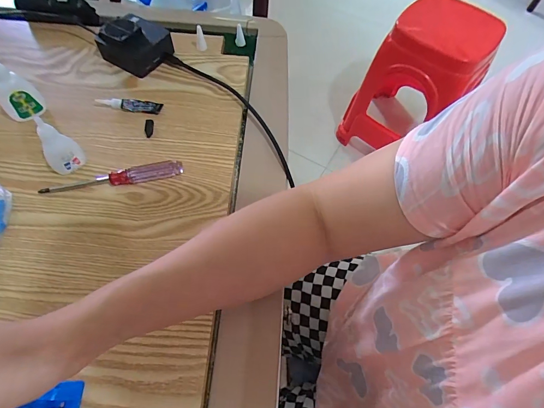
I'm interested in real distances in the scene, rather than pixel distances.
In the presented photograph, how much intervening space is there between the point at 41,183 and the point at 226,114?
9.02 inches

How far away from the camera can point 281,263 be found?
29.2 centimetres

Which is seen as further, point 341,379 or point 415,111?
point 415,111

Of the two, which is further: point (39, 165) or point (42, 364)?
point (39, 165)

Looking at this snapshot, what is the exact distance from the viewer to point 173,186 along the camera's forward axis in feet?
1.268

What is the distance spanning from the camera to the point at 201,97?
17.95 inches

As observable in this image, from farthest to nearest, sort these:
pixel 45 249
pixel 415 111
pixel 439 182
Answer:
1. pixel 415 111
2. pixel 45 249
3. pixel 439 182

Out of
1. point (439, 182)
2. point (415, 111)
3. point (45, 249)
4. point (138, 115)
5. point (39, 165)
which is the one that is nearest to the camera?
point (439, 182)

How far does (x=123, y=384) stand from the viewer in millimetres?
289

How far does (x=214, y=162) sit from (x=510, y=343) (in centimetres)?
32.3

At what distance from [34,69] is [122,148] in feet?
0.656

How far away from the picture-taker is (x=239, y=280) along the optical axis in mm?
277

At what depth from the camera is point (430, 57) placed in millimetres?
1057

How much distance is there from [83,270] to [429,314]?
1.050 ft

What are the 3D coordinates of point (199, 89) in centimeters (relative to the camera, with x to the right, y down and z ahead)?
(-9.8, -15.7, 46.3)

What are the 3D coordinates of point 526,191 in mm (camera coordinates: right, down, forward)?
(147, -7, 196)

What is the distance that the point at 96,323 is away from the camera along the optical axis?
0.705 feet

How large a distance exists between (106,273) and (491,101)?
13.76 inches

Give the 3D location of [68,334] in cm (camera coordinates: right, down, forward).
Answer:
(-12.2, 7.8, 20.3)

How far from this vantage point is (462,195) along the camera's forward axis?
228 millimetres

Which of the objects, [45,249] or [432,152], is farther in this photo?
[45,249]

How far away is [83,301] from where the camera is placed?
22.0 centimetres

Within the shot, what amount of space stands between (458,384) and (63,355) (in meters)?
0.268
